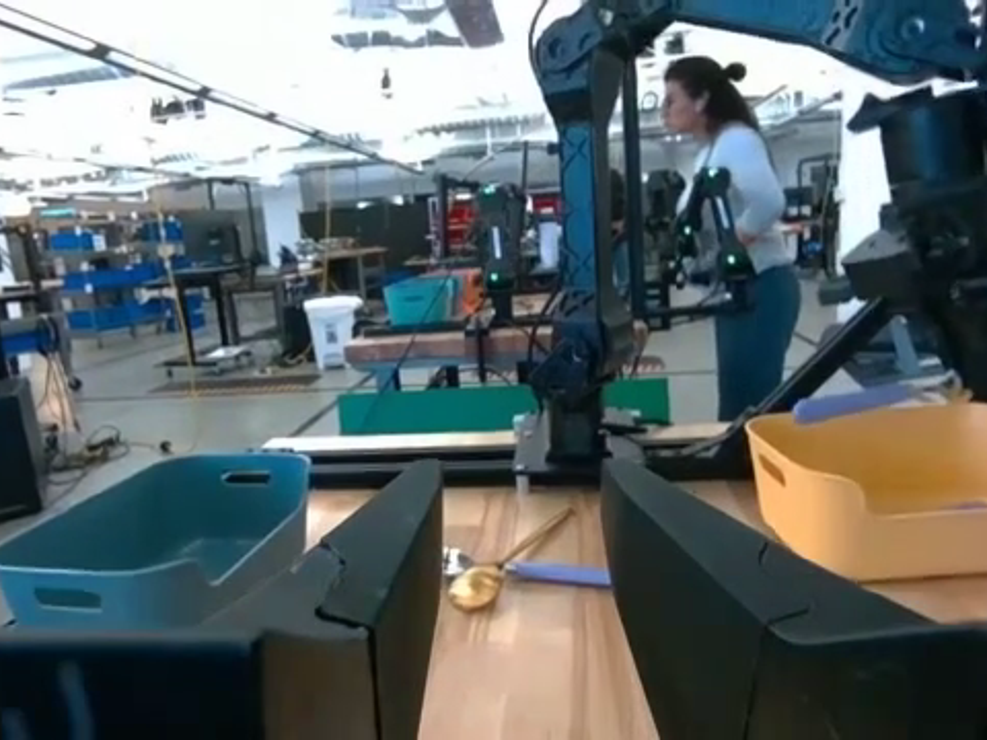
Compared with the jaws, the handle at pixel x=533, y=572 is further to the right in the image.
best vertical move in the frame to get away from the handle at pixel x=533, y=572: up
